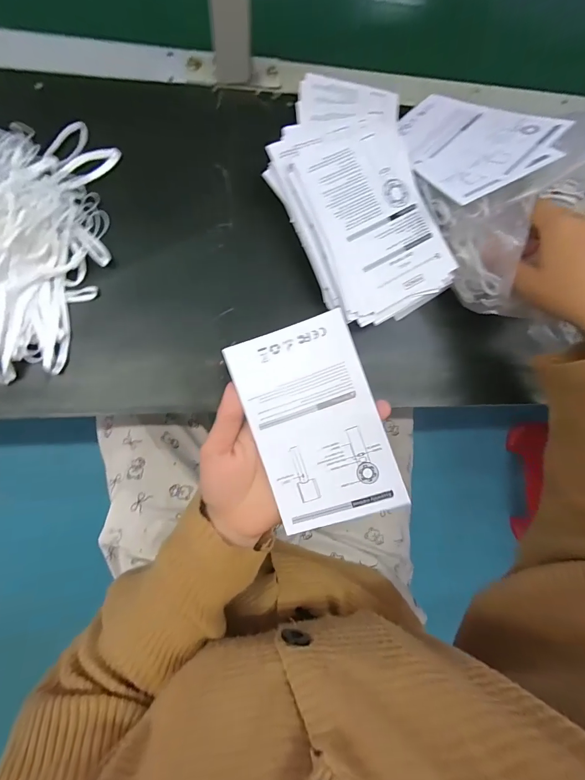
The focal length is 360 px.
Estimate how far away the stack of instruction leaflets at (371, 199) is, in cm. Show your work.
Opposite edges: (309, 73), (396, 320)
Real size ~ 22.9 cm
Size in the image = sqrt((396 - 309)**2 + (320 - 73)**2) = 262 px
Distance from the camera = focal length * real size / size in the image = 360 * 22.9 / 262 = 31.5 cm
